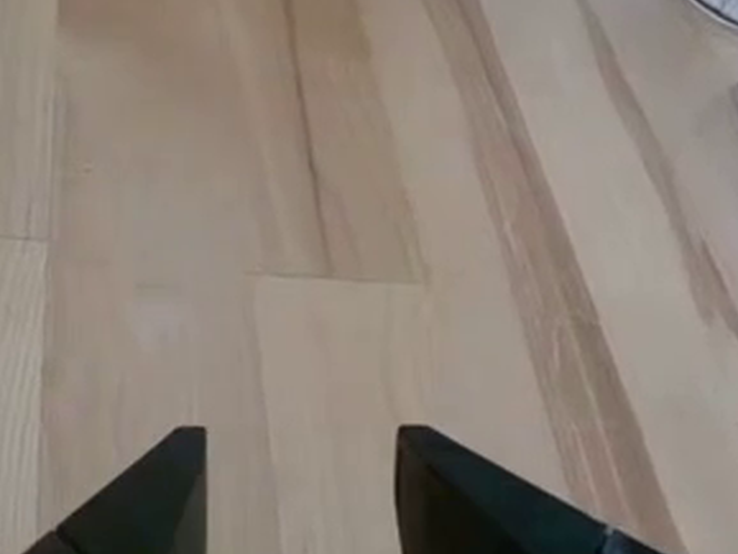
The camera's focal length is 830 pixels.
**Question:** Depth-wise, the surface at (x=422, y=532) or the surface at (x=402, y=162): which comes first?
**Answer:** The surface at (x=422, y=532) is nearer the lens.

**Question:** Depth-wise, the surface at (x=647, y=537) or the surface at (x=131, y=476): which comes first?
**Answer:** The surface at (x=131, y=476) is nearer the lens.

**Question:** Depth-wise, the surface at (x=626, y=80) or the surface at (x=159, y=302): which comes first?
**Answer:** The surface at (x=159, y=302) is nearer the lens.

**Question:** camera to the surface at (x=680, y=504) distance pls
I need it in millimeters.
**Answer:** The depth is 203 mm.

